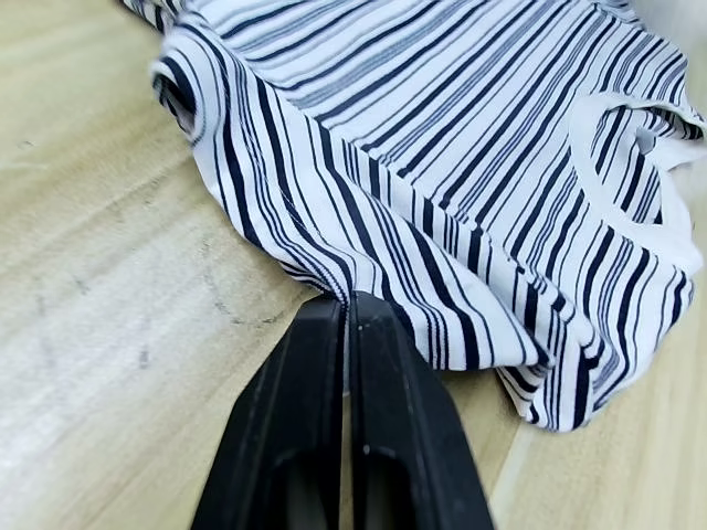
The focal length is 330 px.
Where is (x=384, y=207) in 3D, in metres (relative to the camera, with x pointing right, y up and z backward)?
(0.011, 0.029, -0.125)

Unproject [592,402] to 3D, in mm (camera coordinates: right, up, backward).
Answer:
(90, -45, -127)

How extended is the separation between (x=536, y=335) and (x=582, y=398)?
0.101 feet

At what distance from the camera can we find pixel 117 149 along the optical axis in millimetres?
109

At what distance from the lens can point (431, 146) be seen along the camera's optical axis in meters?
0.147

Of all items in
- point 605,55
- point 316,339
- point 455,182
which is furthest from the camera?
point 605,55

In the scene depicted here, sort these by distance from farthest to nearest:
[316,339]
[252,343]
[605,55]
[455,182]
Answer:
[605,55] → [455,182] → [252,343] → [316,339]

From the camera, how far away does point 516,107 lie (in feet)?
0.587

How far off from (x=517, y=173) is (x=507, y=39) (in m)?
0.099

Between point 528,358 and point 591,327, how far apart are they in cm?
4.7

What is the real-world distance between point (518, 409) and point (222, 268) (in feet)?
0.366

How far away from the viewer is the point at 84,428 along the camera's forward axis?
0.081 m

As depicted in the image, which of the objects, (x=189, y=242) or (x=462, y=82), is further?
(x=462, y=82)

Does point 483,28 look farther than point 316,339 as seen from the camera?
Yes

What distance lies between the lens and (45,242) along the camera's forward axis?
9.3cm

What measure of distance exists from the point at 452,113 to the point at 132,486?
7.18 inches

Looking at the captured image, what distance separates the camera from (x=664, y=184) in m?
0.182

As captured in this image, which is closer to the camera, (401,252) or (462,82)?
(401,252)

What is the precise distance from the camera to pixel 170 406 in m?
0.089

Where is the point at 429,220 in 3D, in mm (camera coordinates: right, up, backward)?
(28, 25, -130)

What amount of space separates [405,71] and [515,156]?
0.067 metres

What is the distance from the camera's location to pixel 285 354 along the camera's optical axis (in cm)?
7.0

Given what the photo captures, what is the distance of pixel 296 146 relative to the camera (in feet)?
0.405
